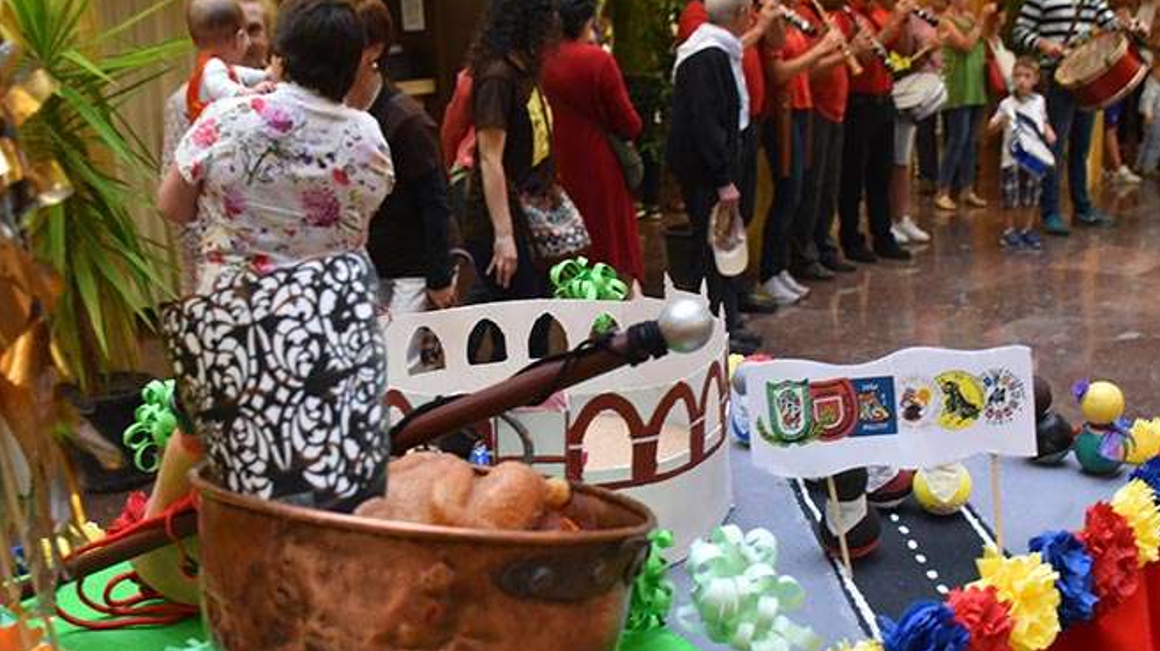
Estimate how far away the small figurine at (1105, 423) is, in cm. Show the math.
Endpoints: (1107, 380), (1099, 477)
True size ≈ 14.1 cm
Size in the image = sqrt((1107 - 1099)^2 + (477 - 380)^2) = 97 px
Focal length ≈ 1440 px
Depth = focal length * true size / size in the image = 1440 * 14.1 / 97 = 209.3 cm
